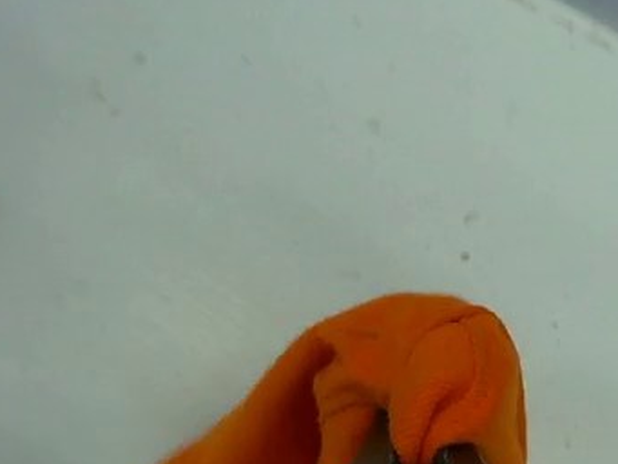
What's the camera-distance offset of the spot at (180, 106) beyond the orange t-shirt seen at (443, 376)? 14.2 inches
What's the camera-distance offset of the spot at (178, 231) beyond the spot at (410, 401)? 13.0 inches
What's the camera-distance offset of the spot at (104, 75) beyond the spot at (216, 396)? 3.4 inches
Estimate how far the orange t-shirt seen at (443, 376) lies from the spot at (104, 75) in the physical scene. 16.7 inches
Quick one: depth of the spot at (196, 231)? 18.3 inches
Guess how far the spot at (424, 278) is from the lens. 17.4 inches
